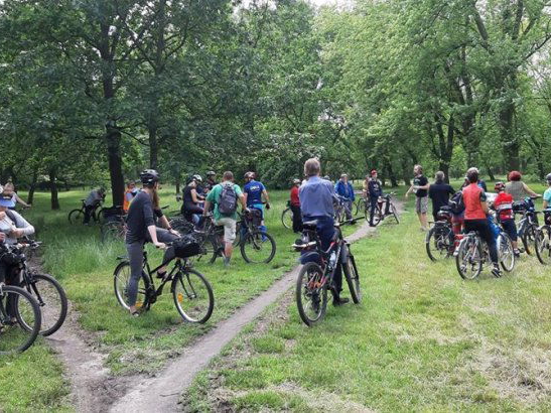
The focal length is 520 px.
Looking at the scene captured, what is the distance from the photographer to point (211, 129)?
1511cm

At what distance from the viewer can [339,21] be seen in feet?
113

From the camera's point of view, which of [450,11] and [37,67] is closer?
[37,67]

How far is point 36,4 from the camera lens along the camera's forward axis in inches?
585

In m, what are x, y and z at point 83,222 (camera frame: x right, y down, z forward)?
(-6.99, 0.57, 19.16)

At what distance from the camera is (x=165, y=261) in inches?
257

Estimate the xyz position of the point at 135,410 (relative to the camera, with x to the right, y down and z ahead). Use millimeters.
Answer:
(-1126, 1644, 4223)

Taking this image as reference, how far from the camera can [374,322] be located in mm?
6098

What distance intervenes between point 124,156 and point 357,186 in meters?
25.3

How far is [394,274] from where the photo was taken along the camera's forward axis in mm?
8876

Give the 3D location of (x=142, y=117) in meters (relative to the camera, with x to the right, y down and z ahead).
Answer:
(-3.50, -2.35, 13.83)

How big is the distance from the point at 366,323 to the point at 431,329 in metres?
0.74

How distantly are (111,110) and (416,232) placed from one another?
8.98m

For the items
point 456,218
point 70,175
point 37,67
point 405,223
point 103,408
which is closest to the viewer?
point 103,408

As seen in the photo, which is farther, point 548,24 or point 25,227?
point 548,24

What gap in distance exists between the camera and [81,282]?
912 centimetres

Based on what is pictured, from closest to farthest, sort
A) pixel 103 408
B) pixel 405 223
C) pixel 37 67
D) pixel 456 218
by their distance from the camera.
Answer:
pixel 103 408
pixel 456 218
pixel 37 67
pixel 405 223

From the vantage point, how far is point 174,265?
21.9ft

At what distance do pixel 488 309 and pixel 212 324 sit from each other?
3.50 metres

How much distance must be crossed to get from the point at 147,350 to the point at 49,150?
637 inches

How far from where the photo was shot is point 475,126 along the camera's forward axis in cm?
2412

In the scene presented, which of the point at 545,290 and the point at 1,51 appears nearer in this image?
the point at 545,290

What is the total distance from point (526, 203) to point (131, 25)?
485 inches
